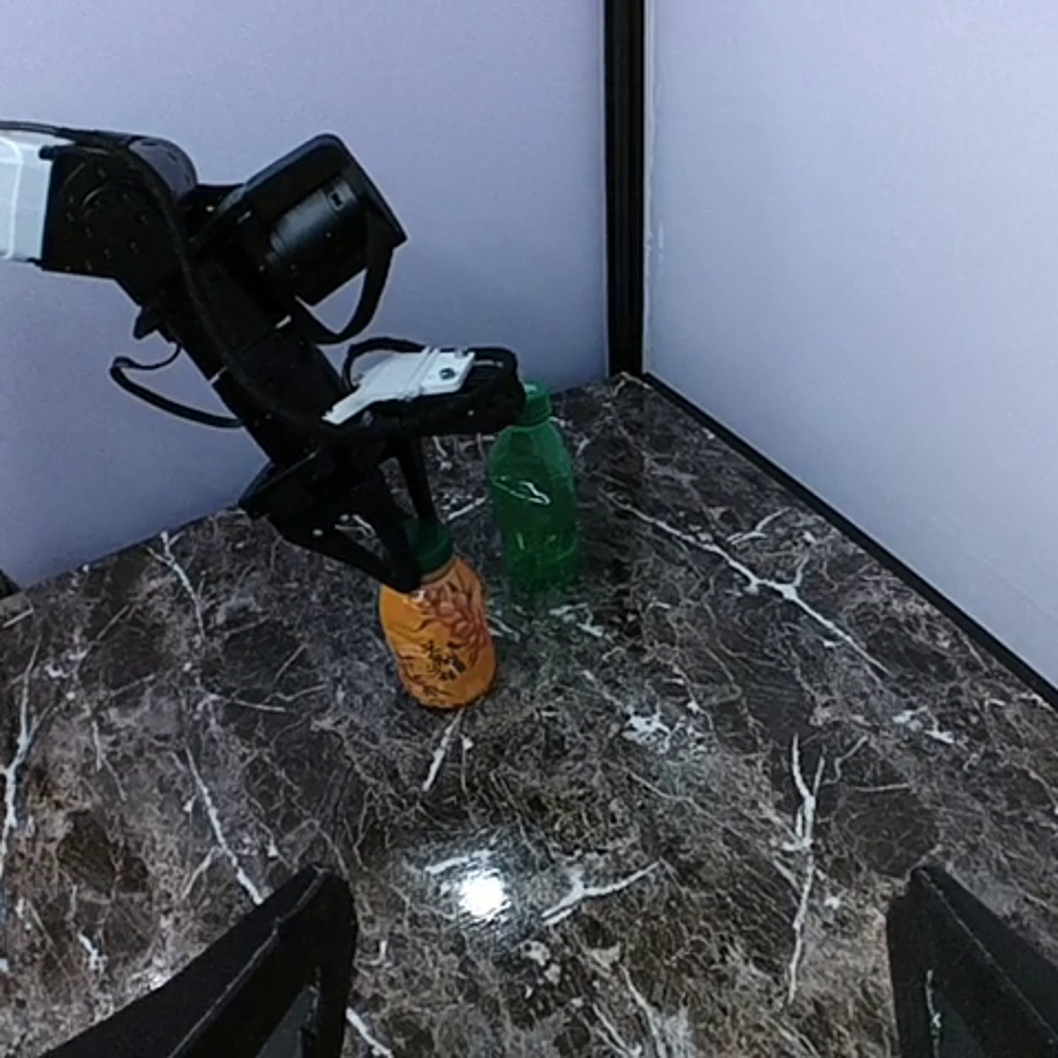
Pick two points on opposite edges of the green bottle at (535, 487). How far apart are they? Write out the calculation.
Physical size ≈ 5.7 cm
Opposite edges: (492, 496), (575, 479)
Size in pixels = sqrt((575 - 492)^2 + (496 - 479)^2) = 85 px
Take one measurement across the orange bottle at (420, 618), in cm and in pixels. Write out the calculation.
Physical size ≈ 6.3 cm
Opposite edges: (381, 625), (483, 608)
Size in pixels = sqrt((483 - 381)^2 + (625 - 608)^2) = 103 px
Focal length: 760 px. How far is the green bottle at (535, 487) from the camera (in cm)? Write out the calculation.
Depth = focal length * physical size / size in pixels = 760 * 5.7 / 85 = 51.0 cm
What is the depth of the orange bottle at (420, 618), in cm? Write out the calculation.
Depth = focal length * physical size / size in pixels = 760 * 6.3 / 103 = 46.5 cm
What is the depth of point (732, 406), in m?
0.74
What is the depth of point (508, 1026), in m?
0.32
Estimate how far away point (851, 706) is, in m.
0.47
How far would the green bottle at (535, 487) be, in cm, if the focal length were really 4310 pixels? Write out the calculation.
Depth = focal length * physical size / size in pixels = 4310 * 5.7 / 85 = 289.0 cm
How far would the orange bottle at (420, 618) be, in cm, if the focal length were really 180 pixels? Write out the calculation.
Depth = focal length * physical size / size in pixels = 180 * 6.3 / 103 = 11.0 cm
